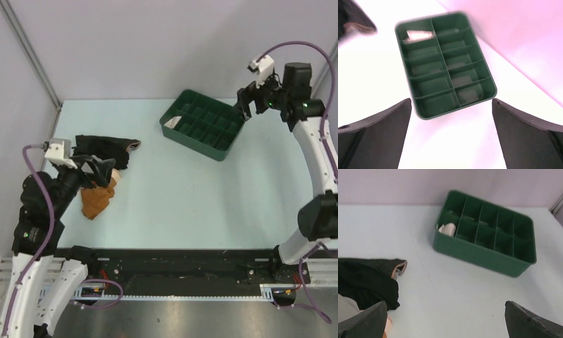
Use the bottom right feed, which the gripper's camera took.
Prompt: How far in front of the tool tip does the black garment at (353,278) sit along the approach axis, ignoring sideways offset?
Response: Around 0.199 metres.

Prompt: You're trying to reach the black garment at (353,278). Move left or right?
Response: Left.

